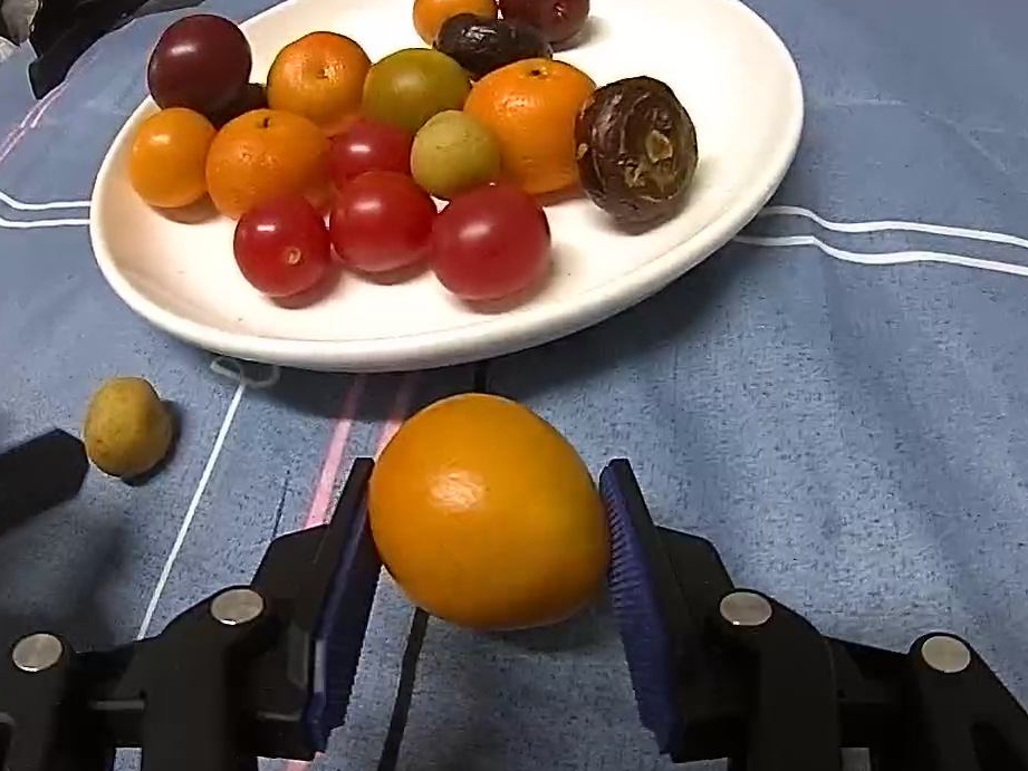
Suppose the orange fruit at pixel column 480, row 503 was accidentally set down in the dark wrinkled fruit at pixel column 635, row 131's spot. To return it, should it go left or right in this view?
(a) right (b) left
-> b
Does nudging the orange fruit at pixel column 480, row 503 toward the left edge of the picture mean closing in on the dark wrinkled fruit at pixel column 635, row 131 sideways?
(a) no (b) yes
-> a
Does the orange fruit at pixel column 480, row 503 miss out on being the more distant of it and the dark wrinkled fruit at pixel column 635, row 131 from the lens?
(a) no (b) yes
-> b
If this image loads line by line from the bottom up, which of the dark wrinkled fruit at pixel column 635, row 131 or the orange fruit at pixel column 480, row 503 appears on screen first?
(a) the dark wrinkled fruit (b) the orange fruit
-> b
